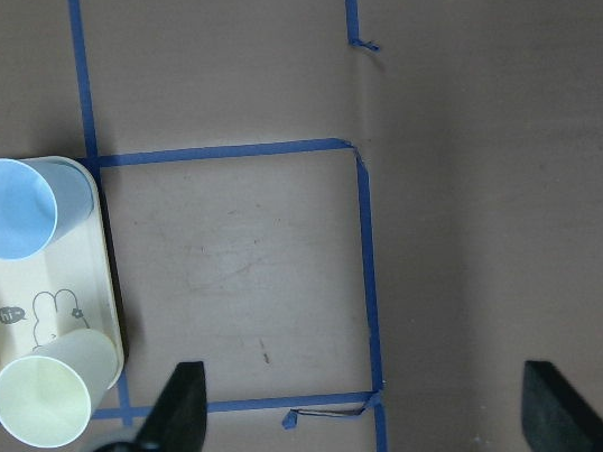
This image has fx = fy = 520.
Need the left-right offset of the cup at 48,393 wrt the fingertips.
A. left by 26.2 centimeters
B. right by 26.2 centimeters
A
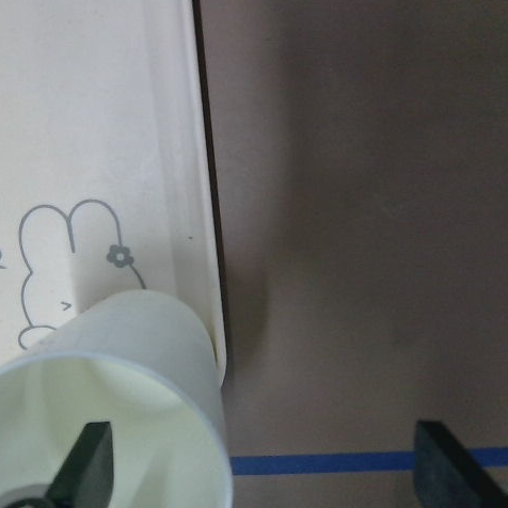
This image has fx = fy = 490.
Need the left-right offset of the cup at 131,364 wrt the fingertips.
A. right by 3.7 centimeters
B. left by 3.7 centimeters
B
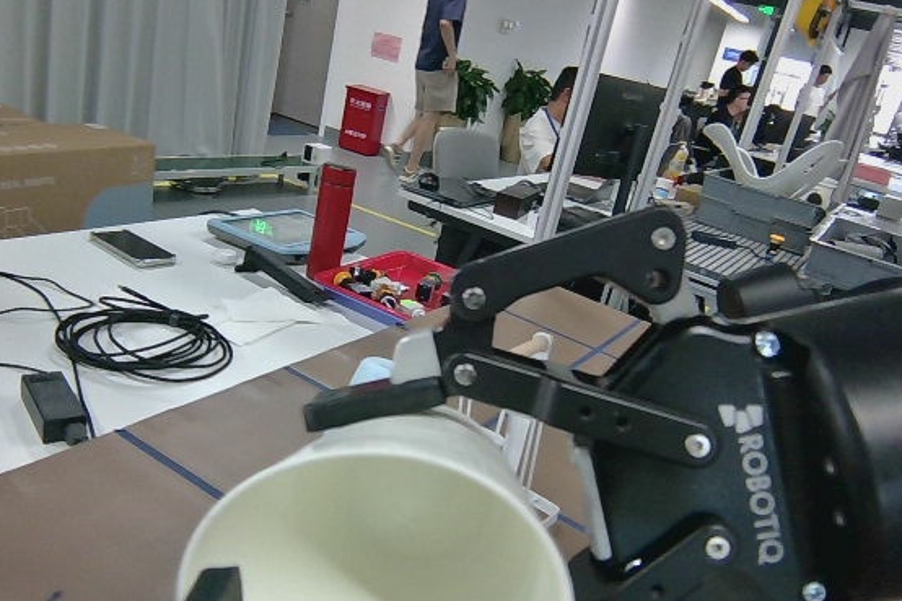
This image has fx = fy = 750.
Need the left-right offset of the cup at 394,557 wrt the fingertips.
left by 2.0 centimeters
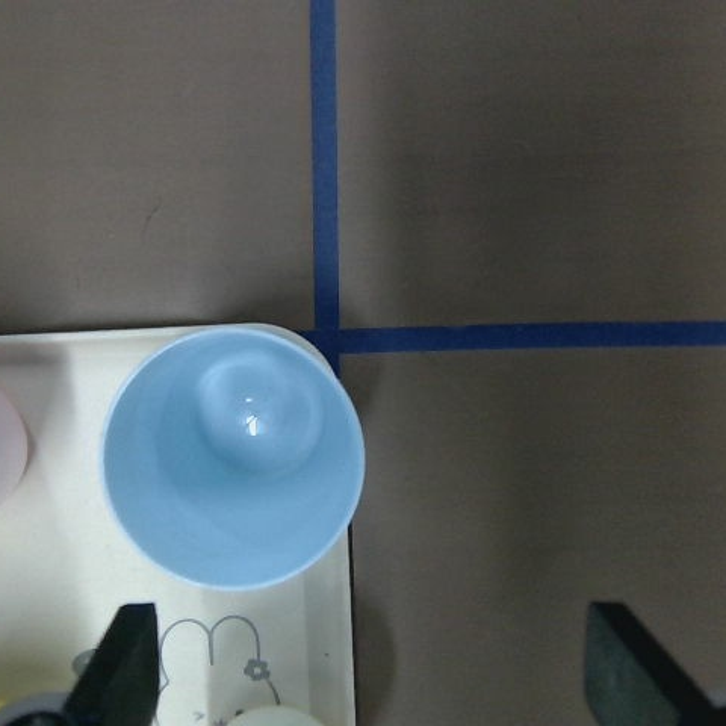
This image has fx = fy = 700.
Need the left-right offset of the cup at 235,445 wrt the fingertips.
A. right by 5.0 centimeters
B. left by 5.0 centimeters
B
